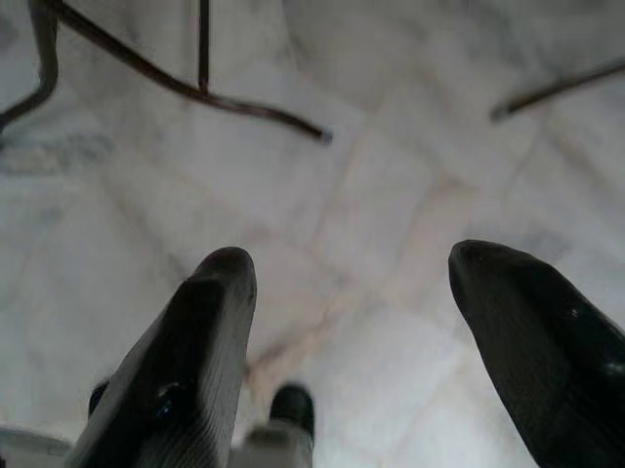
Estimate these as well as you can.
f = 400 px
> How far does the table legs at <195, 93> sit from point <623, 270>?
Around 78.6cm.
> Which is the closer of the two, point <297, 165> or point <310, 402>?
Point <310, 402> is in front.
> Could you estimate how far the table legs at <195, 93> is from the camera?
That's 61.6cm.
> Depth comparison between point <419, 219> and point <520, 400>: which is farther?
Point <419, 219>, I'd say.
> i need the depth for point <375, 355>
I'd say 63.7cm.
